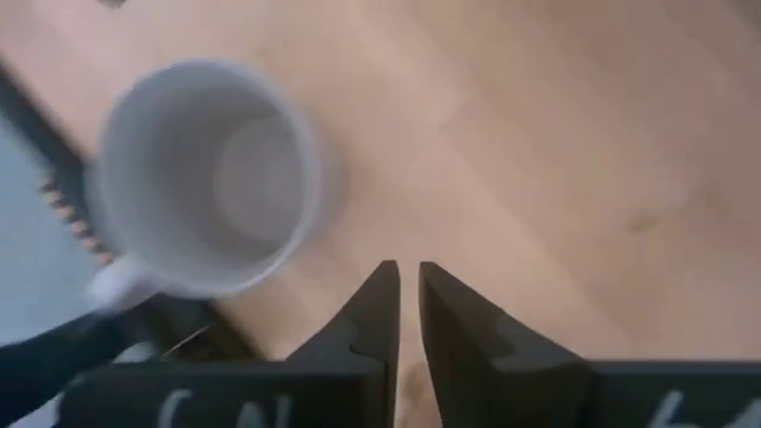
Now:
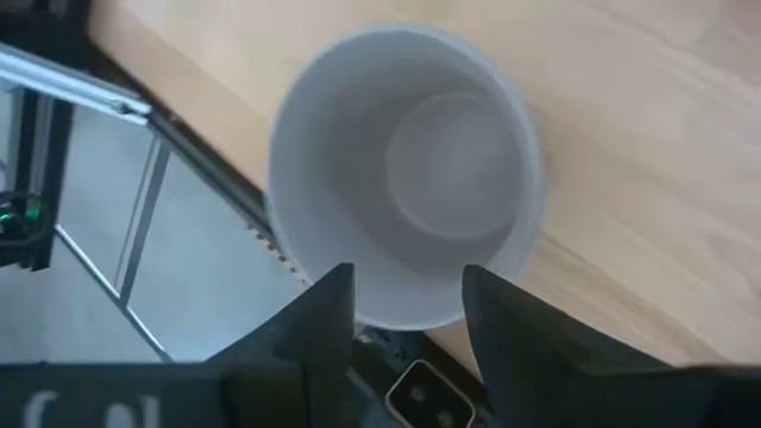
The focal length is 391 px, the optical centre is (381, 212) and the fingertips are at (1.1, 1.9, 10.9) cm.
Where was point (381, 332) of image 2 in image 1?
[169, 298]
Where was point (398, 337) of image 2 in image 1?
[189, 305]
